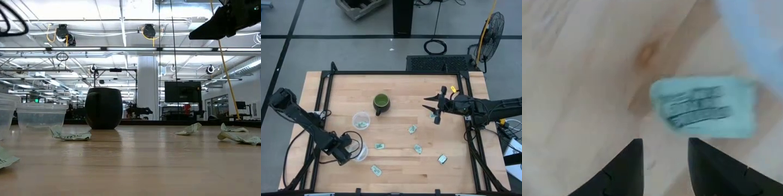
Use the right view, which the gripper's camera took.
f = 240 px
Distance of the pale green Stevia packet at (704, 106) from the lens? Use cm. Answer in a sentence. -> The pale green Stevia packet at (704, 106) appears at a camera distance of 12.2 cm.
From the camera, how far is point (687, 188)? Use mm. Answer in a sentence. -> Point (687, 188) is at a depth of 141 mm.
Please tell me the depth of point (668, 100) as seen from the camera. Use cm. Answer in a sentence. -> The distance between the lens and point (668, 100) is 12.3 cm.
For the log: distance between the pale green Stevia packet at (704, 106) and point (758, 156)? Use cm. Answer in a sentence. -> Measured point to point, the pale green Stevia packet at (704, 106) and point (758, 156) are 4.7 cm apart.
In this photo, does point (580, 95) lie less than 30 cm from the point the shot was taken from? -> Yes
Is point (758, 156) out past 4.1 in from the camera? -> Yes
